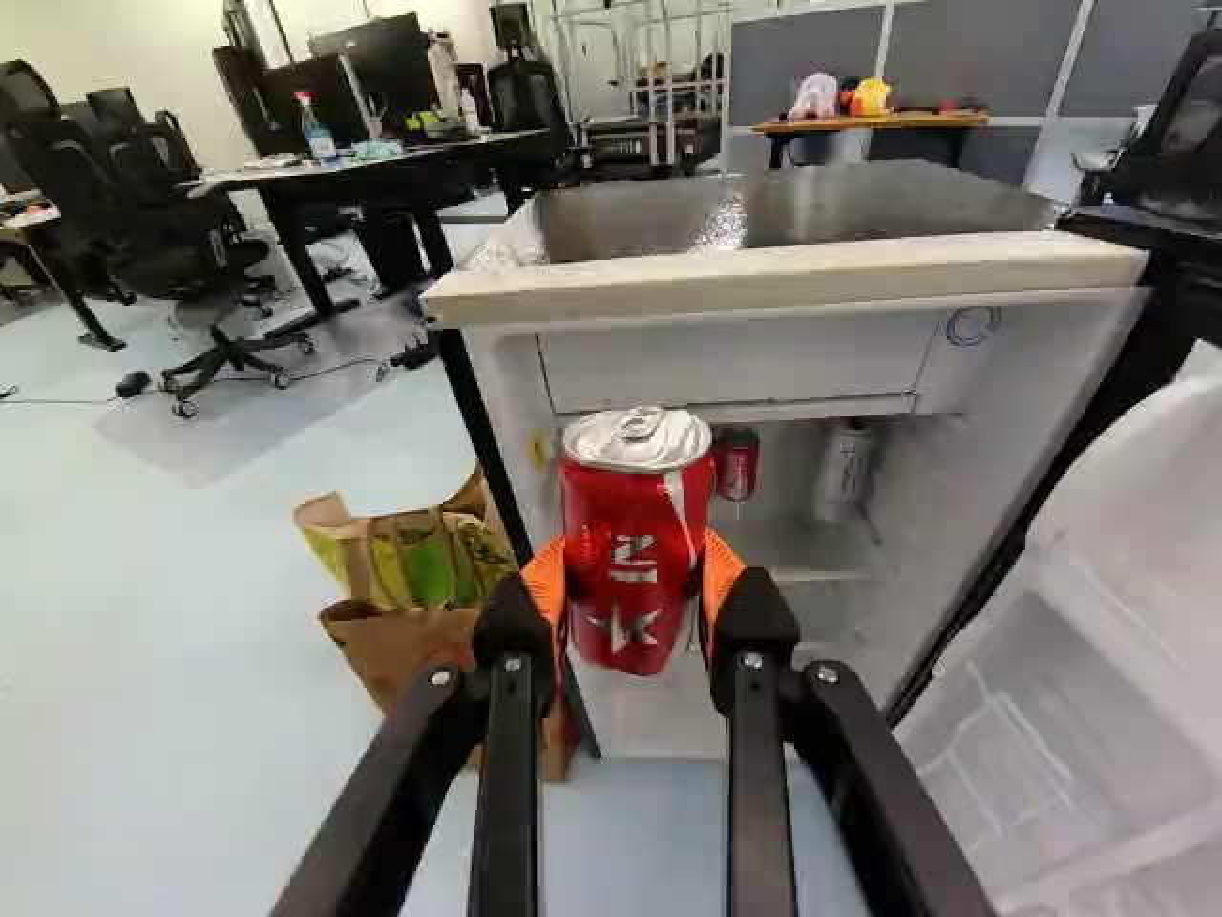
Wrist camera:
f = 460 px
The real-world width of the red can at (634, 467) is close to 5.4cm.
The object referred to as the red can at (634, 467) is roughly 11.5cm long.
